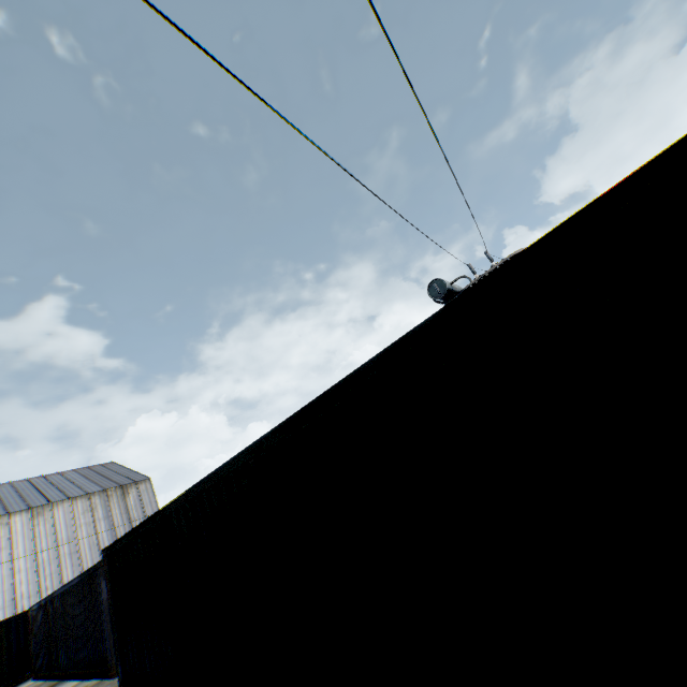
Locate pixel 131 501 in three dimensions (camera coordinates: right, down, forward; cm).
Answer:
(-2228, 1664, 3609)

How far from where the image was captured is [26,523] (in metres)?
30.3

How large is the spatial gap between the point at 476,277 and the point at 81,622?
1845 cm

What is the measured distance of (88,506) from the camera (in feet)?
111

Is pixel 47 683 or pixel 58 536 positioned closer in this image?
pixel 47 683

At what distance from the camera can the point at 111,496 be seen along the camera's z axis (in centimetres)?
3541

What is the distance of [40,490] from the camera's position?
3584cm

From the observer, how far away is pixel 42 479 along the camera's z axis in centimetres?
4003

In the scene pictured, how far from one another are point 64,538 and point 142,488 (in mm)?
7472

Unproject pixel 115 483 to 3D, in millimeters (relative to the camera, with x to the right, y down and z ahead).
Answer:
(-24819, 15242, 37375)

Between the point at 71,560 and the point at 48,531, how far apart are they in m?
3.36

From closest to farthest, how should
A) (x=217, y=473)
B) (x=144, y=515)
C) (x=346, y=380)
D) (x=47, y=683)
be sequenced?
(x=346, y=380) < (x=217, y=473) < (x=47, y=683) < (x=144, y=515)

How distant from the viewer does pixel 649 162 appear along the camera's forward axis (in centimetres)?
212

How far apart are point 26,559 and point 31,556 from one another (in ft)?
1.20

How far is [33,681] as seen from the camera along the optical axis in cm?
1552

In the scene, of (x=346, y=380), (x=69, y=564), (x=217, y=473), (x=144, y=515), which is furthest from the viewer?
(x=144, y=515)

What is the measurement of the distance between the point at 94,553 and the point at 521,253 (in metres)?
42.5

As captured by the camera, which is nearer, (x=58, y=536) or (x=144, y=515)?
(x=58, y=536)

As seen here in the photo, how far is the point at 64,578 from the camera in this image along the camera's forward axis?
29172mm

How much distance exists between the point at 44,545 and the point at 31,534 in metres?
1.55

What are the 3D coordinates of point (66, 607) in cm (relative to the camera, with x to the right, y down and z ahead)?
(-1050, 997, 1300)

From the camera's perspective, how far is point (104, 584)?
33.8 feet
